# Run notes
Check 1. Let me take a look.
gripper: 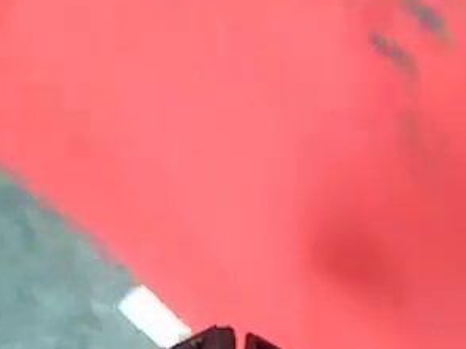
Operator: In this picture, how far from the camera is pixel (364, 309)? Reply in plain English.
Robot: Roughly 18.1 cm.
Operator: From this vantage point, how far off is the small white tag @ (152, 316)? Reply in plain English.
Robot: The camera is 18.7 cm from the small white tag @ (152, 316).
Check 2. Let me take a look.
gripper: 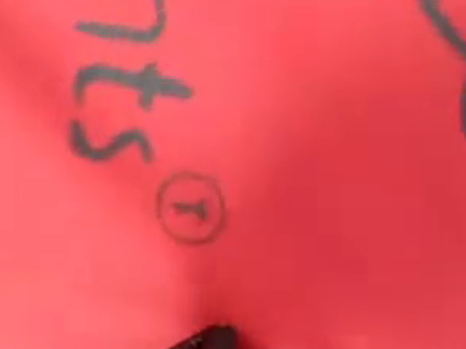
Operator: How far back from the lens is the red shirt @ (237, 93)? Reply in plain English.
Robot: 13.2 cm.
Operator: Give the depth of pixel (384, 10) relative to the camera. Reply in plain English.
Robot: Pixel (384, 10) sits about 12.5 cm away.
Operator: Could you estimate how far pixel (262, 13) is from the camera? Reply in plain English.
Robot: That's 12.7 cm.
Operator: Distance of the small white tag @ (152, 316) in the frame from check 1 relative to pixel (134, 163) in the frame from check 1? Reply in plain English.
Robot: ~4.2 cm
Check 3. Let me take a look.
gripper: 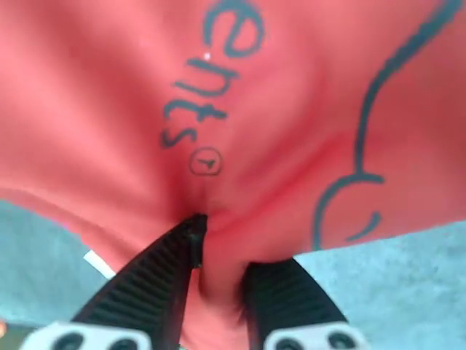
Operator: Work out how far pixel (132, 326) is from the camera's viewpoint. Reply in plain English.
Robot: Its depth is about 7.9 cm.
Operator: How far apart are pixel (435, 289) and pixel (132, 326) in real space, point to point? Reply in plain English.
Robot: About 16.7 cm apart.
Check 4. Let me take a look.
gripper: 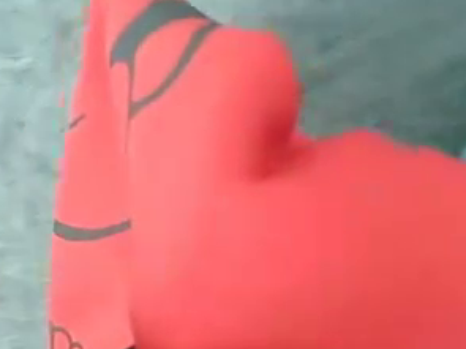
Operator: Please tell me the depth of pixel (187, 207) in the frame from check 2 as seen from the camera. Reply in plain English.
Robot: Roughly 14.0 cm.
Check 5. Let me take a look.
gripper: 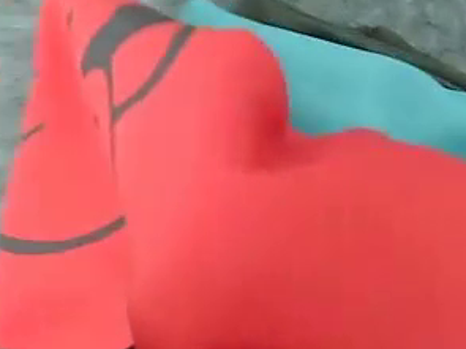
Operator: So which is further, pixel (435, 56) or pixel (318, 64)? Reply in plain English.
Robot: The farther one is pixel (435, 56).
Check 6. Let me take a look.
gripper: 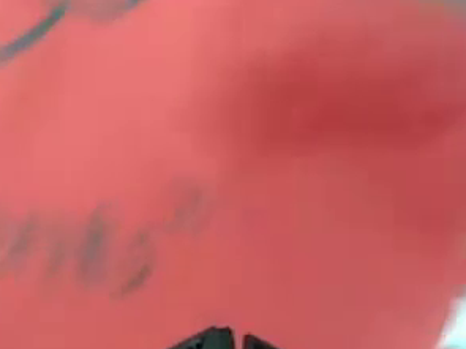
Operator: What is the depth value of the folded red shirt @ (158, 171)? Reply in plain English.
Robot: About 19.6 cm from the camera.
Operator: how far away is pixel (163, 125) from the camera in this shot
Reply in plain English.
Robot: Around 19.6 cm.
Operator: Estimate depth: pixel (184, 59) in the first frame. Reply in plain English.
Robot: It's roughly 16.5 cm from the lens.
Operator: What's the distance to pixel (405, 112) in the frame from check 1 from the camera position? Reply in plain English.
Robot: It's about 16.5 cm away.
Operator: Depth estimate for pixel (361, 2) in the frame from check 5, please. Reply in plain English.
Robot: The depth is 24.4 cm.
